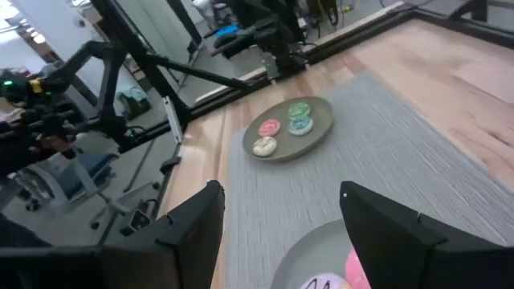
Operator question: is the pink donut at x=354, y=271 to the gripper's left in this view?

nope

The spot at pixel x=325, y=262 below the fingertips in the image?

Yep.

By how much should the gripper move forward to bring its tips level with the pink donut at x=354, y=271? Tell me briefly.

About 4.1 inches along the axis.

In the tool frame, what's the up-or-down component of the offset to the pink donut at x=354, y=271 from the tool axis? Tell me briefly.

Move 6.1 inches down.

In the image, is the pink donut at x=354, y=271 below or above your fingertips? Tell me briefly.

In the image, the pink donut at x=354, y=271 is below the fingertips.

